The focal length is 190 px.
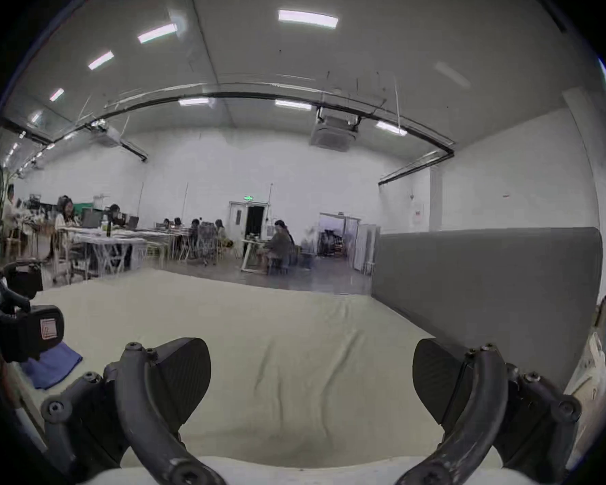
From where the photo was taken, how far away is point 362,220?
7.676 meters

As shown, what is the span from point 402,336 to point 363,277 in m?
5.450

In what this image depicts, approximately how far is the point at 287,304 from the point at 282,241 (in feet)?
10.461

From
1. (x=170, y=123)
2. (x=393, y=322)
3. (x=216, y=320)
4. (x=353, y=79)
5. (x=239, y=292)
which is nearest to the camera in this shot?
(x=216, y=320)

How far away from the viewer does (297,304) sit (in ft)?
3.698

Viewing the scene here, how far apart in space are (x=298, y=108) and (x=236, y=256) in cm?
573.8

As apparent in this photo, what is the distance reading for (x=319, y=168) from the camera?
7400mm

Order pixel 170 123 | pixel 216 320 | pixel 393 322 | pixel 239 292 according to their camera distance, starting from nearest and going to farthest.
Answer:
1. pixel 216 320
2. pixel 393 322
3. pixel 239 292
4. pixel 170 123

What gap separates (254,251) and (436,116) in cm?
693.7

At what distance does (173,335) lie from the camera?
53.6cm

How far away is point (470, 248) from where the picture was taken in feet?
1.886

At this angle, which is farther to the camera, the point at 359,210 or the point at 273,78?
the point at 359,210

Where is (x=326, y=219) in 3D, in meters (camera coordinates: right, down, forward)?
(0.951, -0.943, 7.777)

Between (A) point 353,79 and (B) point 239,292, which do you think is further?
(A) point 353,79

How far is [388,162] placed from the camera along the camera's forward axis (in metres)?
7.749

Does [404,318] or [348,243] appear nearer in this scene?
[404,318]

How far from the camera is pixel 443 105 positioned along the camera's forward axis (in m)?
3.697

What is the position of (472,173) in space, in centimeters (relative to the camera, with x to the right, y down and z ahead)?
(617.8, -260.5, 499.2)

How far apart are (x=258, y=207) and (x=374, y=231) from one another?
14.382 feet

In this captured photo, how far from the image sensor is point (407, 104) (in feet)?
13.880

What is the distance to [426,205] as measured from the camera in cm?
685.9

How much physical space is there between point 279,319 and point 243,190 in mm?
6952

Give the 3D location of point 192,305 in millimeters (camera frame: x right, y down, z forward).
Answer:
(-561, 311, 845)
